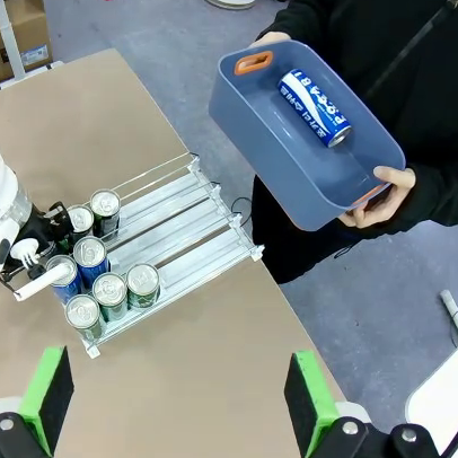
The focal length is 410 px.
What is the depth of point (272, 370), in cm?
70.9
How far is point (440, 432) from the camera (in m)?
0.682
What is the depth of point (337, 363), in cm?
165.5
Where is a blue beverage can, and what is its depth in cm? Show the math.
Position in the image: (90, 255)
Edges: (83, 238), (98, 275)
Apparent size = sqrt((98 - 83)^2 + (275 - 238)^2) = 40 px
Actual size ≈ 6.2 cm
Distance = focal length * actual size / apparent size = 410 * 6.2 / 40 = 63.5 cm
